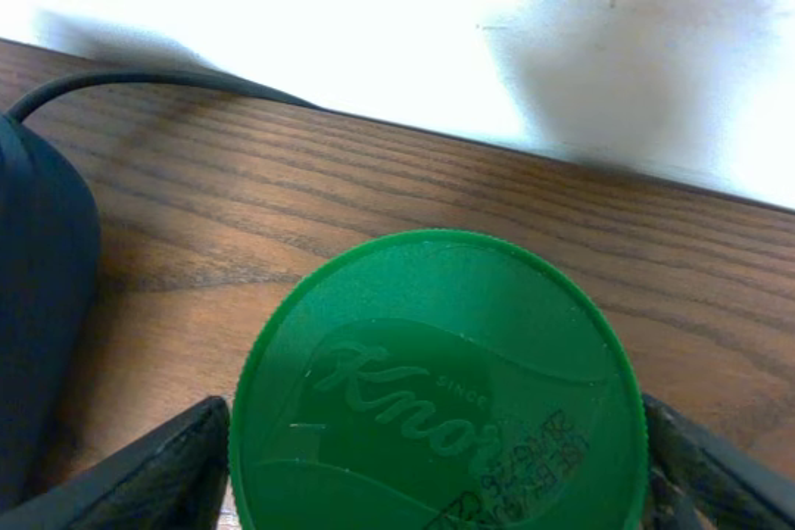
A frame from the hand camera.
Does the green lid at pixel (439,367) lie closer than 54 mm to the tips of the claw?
yes

